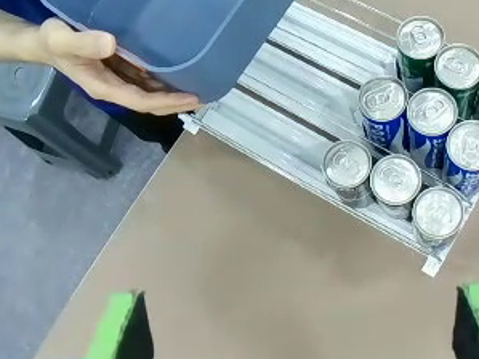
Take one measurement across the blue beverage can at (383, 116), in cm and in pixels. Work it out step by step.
Actual size: about 4.1 cm
Edges: (362, 116), (402, 116)
Size in pixels = 402 - 362 = 40 px
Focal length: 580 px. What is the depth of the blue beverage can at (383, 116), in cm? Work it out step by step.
Depth = focal length * actual size / size in pixels = 580 * 4.1 / 40 = 59.5 cm
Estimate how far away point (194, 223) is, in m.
0.73
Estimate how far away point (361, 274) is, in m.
0.67
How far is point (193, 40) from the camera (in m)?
0.54
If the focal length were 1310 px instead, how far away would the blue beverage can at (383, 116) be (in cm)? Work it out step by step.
Depth = focal length * actual size / size in pixels = 1310 * 4.1 / 40 = 134.3 cm
